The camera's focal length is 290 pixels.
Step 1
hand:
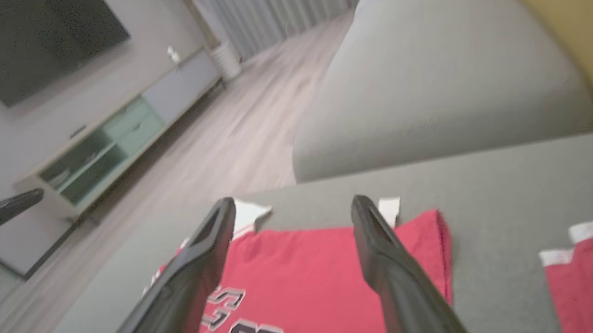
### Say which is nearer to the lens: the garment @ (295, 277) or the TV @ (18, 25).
the garment

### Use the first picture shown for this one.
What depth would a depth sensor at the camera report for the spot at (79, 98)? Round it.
2.3 m

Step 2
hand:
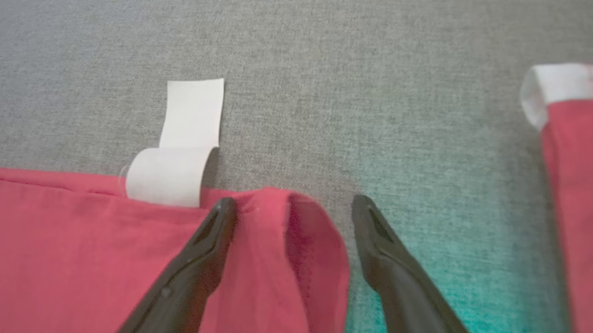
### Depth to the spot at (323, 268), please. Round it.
0.1 m

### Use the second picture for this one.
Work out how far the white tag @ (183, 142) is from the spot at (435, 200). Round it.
0.1 m

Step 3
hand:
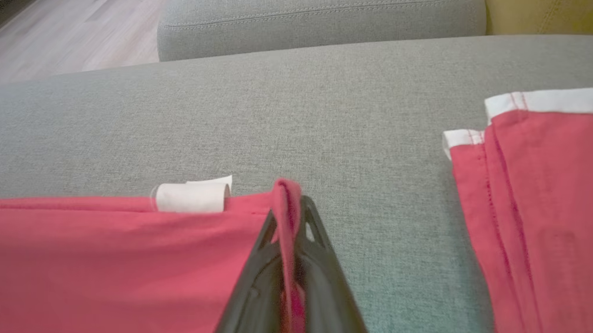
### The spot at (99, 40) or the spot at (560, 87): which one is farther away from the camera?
the spot at (99, 40)

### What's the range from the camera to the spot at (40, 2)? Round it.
1.9 m

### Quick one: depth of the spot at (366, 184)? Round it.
0.2 m

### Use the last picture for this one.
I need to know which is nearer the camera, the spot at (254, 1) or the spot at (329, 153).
the spot at (329, 153)

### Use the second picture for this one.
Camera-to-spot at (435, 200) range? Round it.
0.1 m

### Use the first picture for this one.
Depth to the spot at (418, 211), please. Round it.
0.3 m

